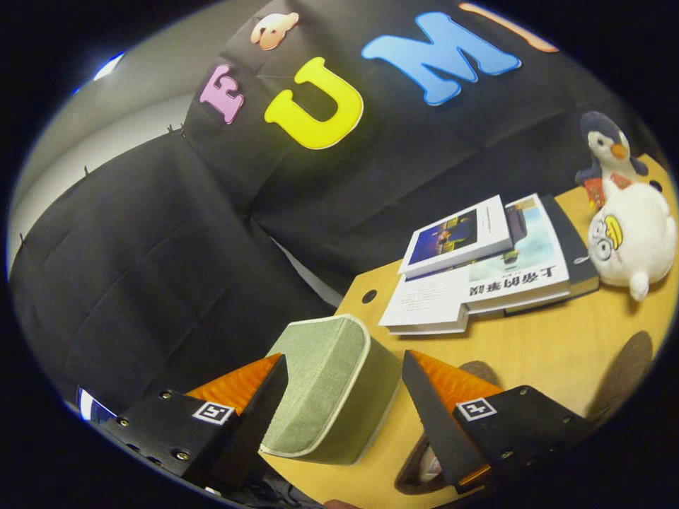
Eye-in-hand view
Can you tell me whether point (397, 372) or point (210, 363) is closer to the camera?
point (397, 372)
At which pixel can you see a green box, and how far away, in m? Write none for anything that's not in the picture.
(328, 385), 0.263 m
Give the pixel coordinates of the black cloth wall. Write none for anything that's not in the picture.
(169, 233)
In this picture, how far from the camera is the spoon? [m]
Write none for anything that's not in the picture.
none
